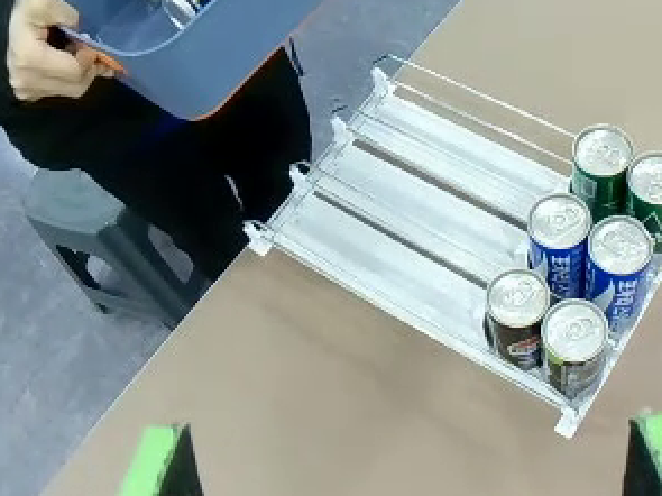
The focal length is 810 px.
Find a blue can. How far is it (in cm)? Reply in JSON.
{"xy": [618, 256], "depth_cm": 61.5}
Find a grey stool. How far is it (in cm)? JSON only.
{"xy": [84, 223], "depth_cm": 146.6}
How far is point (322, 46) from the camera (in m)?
2.219
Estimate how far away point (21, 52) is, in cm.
61.0
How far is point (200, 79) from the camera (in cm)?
65.0
